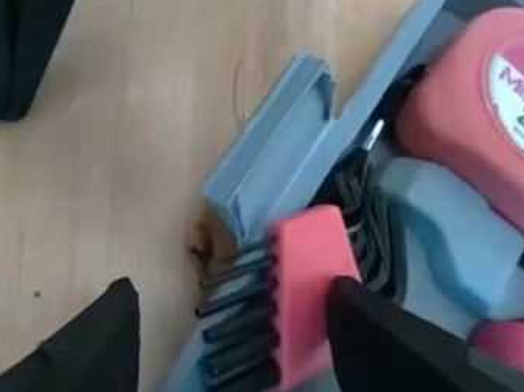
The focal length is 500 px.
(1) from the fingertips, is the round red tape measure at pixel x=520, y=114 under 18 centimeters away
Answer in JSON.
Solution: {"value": true}
